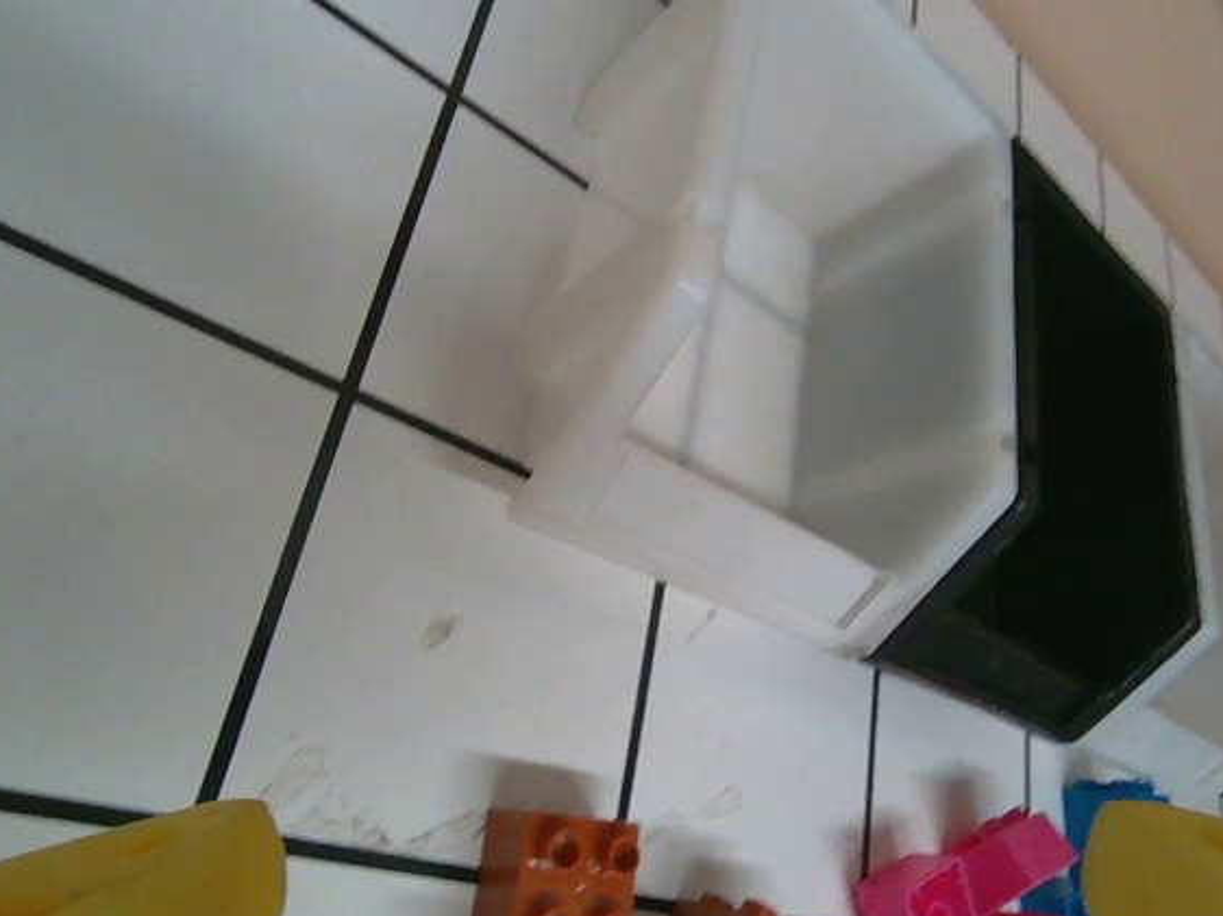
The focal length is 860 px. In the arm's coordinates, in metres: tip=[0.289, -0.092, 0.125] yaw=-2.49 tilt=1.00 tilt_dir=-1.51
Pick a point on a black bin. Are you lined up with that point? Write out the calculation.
Black bin: pixel (1097, 479)
Going straight down, the gripper lands at: (314, 824)
Offset right in the image ≈ 0.272 m
Offset up in the image ≈ 0.128 m
Image right, in the arm's axes = (cos(yaw), sin(yaw)) = (cos(-2.49), sin(-2.49)) = (-0.795, -0.606)
Image up, in the arm's axes = (-sin(yaw), cos(yaw)) = (0.606, -0.795)
Move = offset right × image right + offset up × image up = 0.272 × (-0.795, -0.606) + 0.128 × (0.606, -0.795) = (-0.139, -0.267) m
New position = tip + move = (0.289, -0.092) + (-0.139, -0.267) = (0.150, -0.359) m
Distance to move = √((-0.139)² + (-0.267)²) = 0.301 m
Lined up (within 0.02 m)? 0.301 ≥ 0.02, so no
